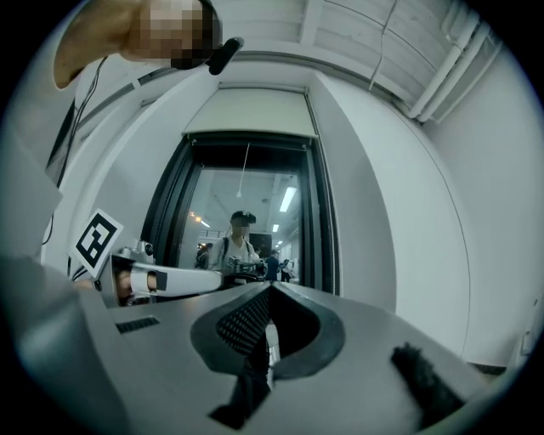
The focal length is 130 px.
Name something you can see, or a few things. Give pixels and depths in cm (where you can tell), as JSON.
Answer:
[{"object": "thin cord", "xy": [244, 169]}, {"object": "window", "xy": [246, 230]}, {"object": "covering", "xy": [250, 110], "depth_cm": 63.5}]

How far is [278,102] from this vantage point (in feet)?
2.32

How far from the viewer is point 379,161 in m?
0.29

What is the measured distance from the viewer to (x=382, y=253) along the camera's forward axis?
0.769ft

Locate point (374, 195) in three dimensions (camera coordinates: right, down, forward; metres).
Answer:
(0.259, -0.057, 0.277)

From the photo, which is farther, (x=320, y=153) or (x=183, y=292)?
(x=320, y=153)

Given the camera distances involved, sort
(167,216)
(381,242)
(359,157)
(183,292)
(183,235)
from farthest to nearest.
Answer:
(183,235) → (167,216) → (359,157) → (381,242) → (183,292)

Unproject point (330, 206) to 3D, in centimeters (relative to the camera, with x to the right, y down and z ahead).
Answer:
(22.3, -4.7, 47.8)

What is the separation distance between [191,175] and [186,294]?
0.73 metres

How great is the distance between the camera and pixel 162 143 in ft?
1.38

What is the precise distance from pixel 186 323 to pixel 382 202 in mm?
371

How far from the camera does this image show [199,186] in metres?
0.71

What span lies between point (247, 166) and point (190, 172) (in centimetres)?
33.9

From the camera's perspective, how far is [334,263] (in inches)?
15.92

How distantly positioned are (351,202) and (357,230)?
0.10 m

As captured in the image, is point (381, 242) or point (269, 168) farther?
point (269, 168)

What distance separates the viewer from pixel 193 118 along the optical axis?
576 mm

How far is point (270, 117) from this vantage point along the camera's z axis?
62.3 cm
